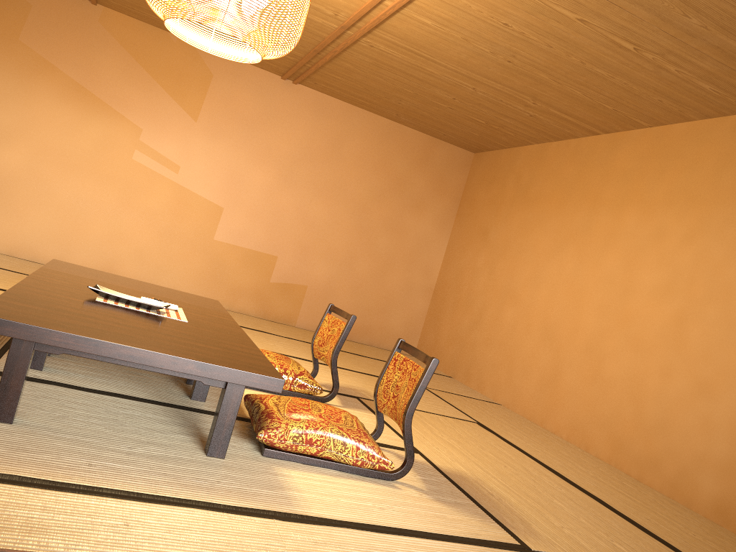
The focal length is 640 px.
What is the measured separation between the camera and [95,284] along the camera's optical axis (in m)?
3.21

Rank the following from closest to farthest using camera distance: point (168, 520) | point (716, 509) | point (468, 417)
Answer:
1. point (168, 520)
2. point (716, 509)
3. point (468, 417)

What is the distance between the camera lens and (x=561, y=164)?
19.2ft

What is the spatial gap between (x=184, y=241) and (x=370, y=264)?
205 centimetres

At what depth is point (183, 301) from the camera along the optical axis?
11.7 ft

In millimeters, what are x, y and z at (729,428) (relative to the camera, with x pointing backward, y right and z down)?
(-3696, 2095, 808)

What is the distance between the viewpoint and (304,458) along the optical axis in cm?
254

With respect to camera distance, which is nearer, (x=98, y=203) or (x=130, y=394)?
(x=130, y=394)

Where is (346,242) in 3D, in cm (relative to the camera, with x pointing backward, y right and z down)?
(-709, -24, -51)

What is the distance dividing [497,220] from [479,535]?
470 centimetres

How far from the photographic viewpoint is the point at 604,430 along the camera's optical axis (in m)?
4.56

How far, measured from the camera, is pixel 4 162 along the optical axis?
5.88m

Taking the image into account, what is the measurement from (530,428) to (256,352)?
302 cm

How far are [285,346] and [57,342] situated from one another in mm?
3492

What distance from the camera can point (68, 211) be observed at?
6.11 metres

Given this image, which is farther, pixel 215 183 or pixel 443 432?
pixel 215 183

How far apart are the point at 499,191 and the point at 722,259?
2.98 meters

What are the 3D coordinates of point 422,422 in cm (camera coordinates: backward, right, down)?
(-401, 34, 84)

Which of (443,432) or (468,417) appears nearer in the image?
(443,432)

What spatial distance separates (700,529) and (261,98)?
17.7 feet

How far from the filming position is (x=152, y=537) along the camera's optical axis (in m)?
1.63

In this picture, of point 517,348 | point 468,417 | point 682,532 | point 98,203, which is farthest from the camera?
point 98,203

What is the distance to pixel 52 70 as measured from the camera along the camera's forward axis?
591cm
